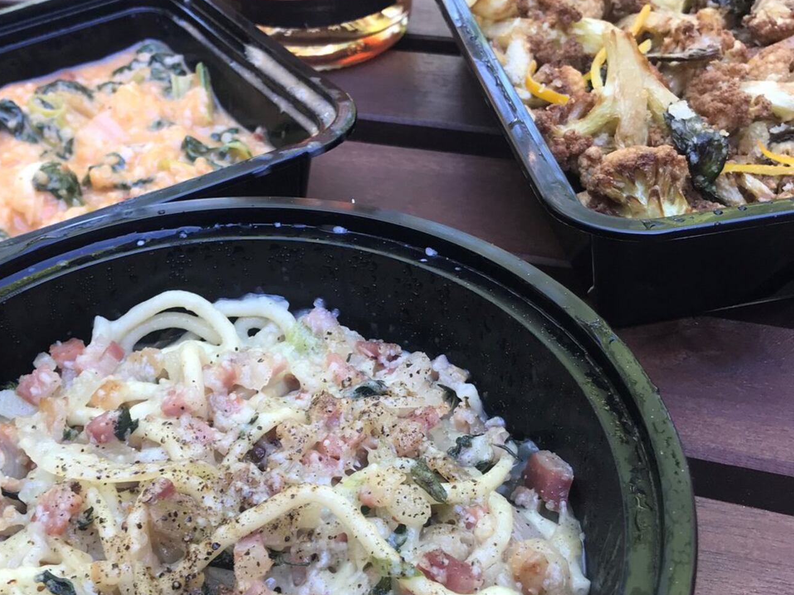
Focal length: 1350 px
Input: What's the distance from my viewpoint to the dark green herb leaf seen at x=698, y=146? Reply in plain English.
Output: The distance between the lens and the dark green herb leaf seen at x=698, y=146 is 16.3 in.
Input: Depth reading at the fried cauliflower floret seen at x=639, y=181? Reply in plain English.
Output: From where the picture was taken, the fried cauliflower floret seen at x=639, y=181 is about 15.5 in away.
